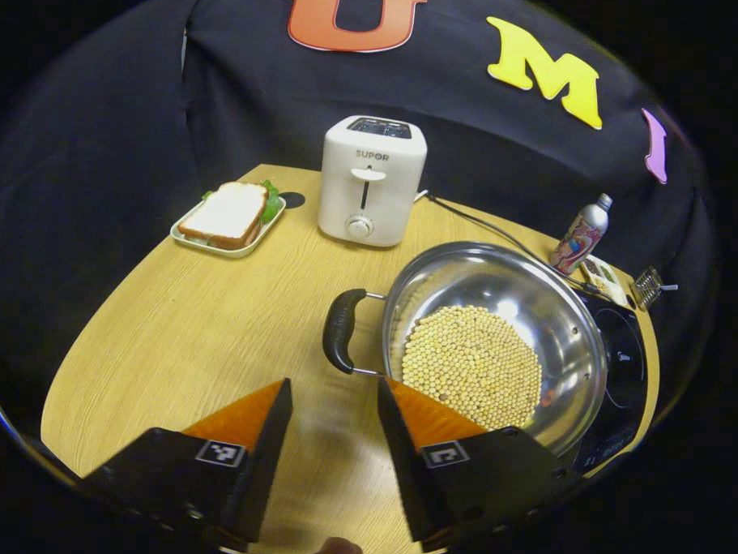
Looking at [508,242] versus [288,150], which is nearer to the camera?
[508,242]

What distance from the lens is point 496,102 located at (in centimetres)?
38.9

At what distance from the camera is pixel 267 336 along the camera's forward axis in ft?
0.73

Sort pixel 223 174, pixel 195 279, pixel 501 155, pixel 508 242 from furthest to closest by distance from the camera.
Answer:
pixel 223 174 → pixel 501 155 → pixel 508 242 → pixel 195 279

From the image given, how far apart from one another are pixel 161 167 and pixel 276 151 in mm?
286

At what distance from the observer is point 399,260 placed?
33.1 cm

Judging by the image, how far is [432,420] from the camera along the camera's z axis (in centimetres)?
9.8

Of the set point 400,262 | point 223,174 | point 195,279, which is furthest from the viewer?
point 223,174

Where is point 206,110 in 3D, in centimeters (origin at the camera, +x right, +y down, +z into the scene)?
(-37.3, -45.9, 40.6)

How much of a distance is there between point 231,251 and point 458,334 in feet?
0.90

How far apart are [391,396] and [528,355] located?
0.729 ft

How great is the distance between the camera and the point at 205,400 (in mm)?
163

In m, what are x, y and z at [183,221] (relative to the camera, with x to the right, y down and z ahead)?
(-0.234, -0.082, 0.261)

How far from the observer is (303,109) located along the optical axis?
17.51 inches

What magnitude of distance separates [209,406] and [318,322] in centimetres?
13.9

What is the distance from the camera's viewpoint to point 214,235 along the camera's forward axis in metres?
0.26

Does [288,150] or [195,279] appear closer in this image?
[195,279]

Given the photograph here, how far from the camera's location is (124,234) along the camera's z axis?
38.4 cm

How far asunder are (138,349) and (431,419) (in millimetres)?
265

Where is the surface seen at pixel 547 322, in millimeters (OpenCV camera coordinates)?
(218, 61, 257)

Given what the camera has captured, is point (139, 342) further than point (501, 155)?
No

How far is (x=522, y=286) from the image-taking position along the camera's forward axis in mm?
272

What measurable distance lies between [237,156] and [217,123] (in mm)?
119
